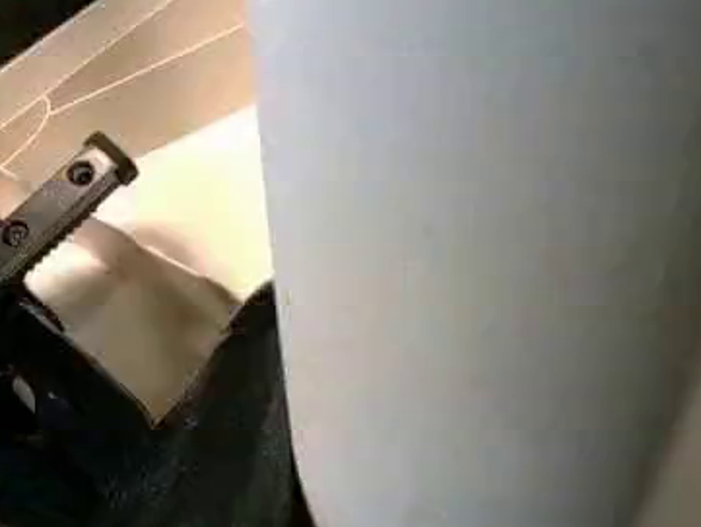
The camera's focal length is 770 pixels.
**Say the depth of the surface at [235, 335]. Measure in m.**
Somewhere near 0.082 meters.

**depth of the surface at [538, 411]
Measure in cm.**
Roughly 5.6 centimeters.

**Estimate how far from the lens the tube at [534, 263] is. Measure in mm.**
The camera is 50 millimeters from the tube at [534, 263].

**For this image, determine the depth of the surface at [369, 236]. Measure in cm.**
5.3 centimeters.

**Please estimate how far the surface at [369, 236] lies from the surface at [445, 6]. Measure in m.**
0.017 meters or so.

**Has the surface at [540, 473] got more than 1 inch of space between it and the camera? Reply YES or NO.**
YES

